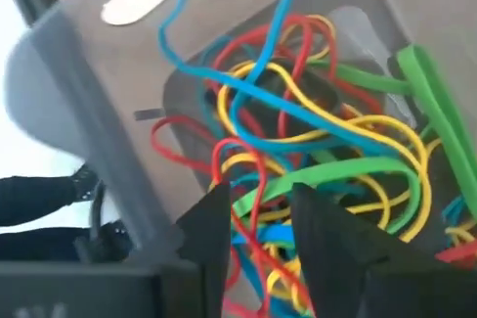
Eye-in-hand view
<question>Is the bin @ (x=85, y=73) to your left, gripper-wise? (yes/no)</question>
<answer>Yes</answer>
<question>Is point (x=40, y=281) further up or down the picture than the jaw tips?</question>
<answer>Down</answer>
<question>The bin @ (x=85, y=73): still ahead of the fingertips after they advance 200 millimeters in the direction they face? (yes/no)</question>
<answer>No</answer>
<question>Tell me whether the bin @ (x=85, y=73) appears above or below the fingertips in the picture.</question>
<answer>Above</answer>
